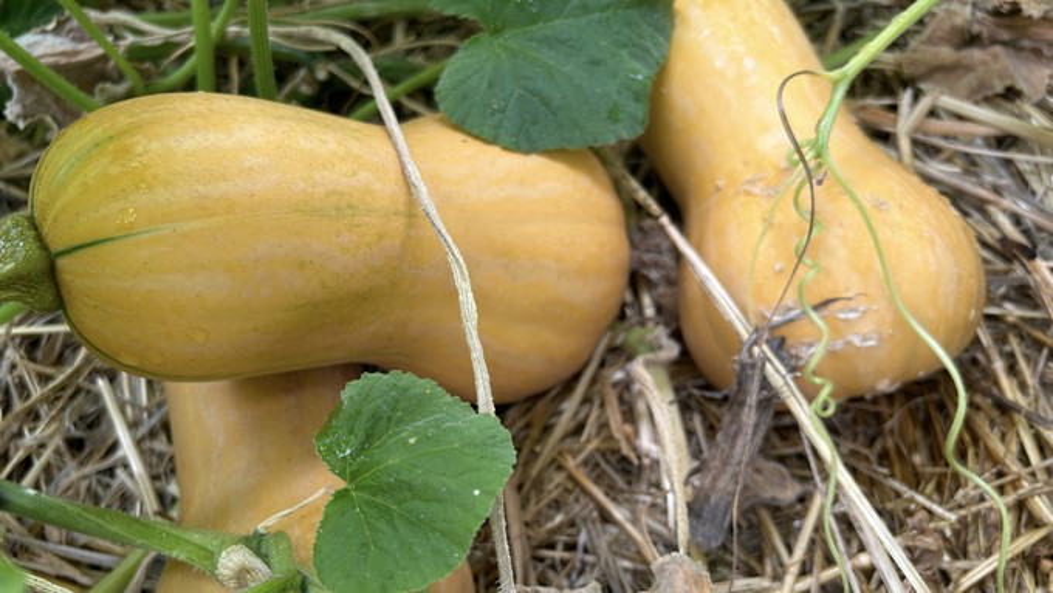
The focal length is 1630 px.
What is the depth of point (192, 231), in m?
0.600
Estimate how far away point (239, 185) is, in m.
0.609
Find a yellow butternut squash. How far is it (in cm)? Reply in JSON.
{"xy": [316, 246], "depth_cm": 62.3}
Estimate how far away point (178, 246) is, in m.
0.599
